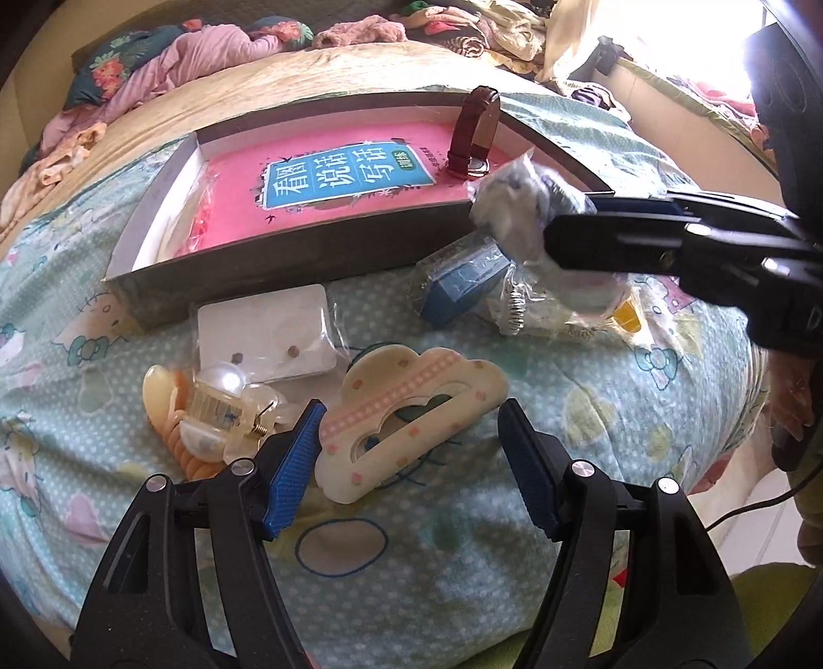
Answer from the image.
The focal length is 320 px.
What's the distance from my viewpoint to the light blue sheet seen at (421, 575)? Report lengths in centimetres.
about 9.2 centimetres

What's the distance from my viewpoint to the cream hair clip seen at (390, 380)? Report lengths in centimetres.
about 10.9 centimetres

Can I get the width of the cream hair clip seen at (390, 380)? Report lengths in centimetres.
about 3.9 centimetres

